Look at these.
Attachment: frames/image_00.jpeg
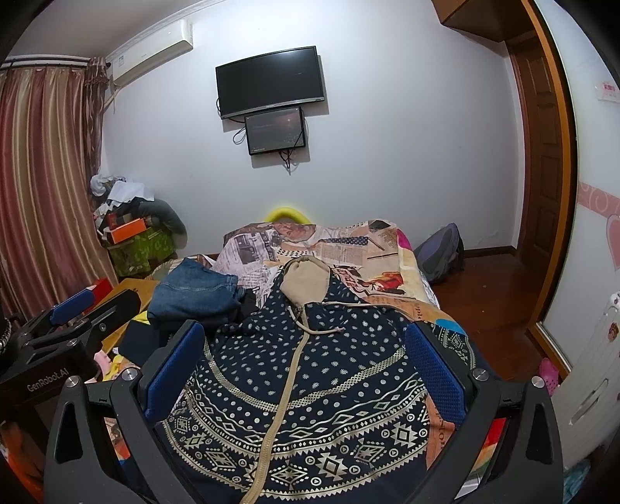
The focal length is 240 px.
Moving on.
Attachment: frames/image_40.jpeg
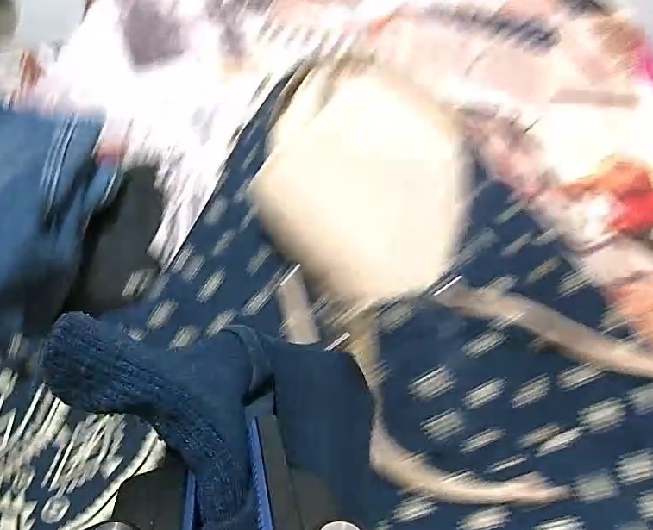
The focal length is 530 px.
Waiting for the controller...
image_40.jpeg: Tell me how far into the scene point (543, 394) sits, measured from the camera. ~0.7 ft
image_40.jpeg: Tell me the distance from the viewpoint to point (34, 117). ~1.3 ft
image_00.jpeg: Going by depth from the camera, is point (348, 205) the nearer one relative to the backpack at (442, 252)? no
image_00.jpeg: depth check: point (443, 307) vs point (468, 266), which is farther point (468, 266)
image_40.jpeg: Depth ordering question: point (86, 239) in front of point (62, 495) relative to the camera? no
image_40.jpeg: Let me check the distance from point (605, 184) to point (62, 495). ~1.6 ft
